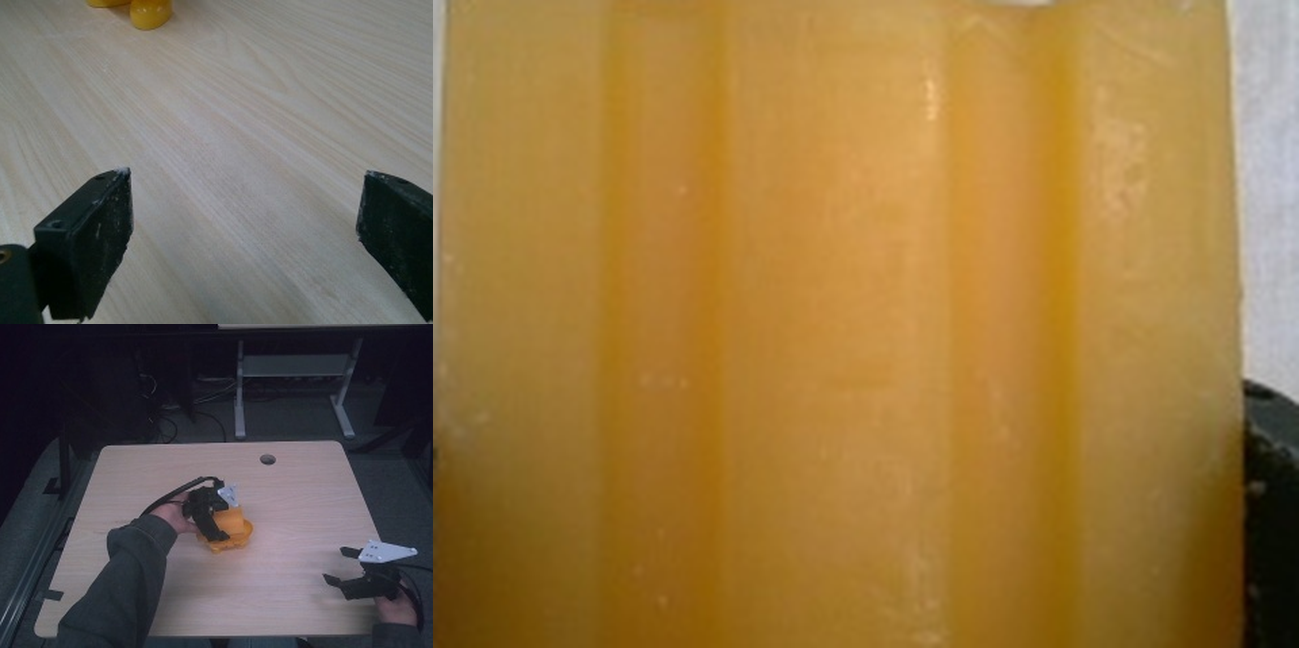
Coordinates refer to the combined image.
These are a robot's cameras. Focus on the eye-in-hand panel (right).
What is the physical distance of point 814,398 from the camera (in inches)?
2.91

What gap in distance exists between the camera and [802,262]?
0.075 meters

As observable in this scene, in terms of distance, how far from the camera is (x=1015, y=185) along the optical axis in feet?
0.262

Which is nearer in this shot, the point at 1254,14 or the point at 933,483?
the point at 933,483

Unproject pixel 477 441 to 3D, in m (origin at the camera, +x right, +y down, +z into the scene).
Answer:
(-0.032, 0.010, 0.073)

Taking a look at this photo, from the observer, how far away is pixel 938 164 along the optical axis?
0.077 metres

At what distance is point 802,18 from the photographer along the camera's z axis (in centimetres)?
7.6

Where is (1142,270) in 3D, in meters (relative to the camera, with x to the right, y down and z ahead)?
(0.022, -0.004, 0.081)

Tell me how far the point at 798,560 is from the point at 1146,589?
1.15 inches

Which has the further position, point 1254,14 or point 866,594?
point 1254,14

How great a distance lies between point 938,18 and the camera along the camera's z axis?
0.256 feet

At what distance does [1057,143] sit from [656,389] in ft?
0.128

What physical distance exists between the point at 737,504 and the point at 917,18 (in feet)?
0.138

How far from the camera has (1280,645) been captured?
0.263ft

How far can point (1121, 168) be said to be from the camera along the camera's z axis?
0.081 meters
